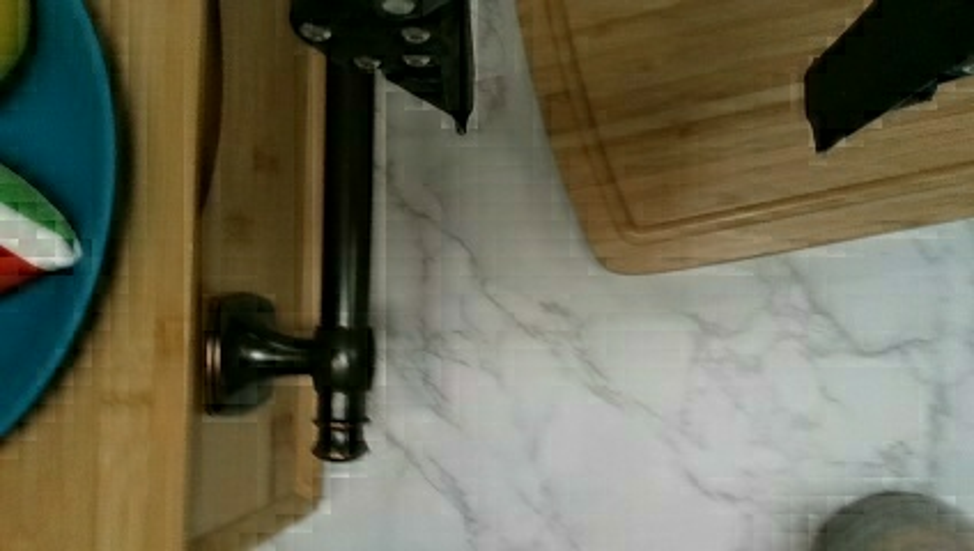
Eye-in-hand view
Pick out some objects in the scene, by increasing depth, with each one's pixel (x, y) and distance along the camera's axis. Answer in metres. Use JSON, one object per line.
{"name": "red white green toy", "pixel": [35, 239], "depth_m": 0.250}
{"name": "blue plate", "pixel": [58, 132], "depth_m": 0.274}
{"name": "wooden drawer", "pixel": [223, 118], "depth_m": 0.305}
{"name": "wooden cutting board", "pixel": [681, 134], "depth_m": 0.351}

